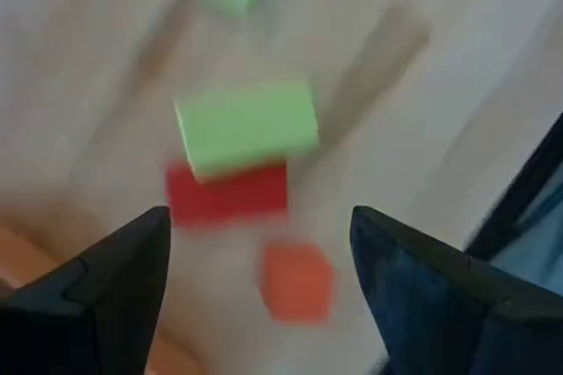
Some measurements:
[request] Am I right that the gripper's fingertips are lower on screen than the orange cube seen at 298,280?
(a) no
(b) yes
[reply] a
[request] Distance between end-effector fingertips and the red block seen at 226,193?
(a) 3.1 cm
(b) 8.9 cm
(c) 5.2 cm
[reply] b
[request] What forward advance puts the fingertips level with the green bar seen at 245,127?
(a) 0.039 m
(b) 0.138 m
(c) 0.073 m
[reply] c
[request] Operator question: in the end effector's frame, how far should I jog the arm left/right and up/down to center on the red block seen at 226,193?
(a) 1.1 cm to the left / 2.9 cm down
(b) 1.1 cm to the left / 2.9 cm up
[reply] a
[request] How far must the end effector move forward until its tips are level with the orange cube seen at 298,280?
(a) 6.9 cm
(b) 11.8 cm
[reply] a
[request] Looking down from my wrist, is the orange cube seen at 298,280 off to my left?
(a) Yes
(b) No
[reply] b
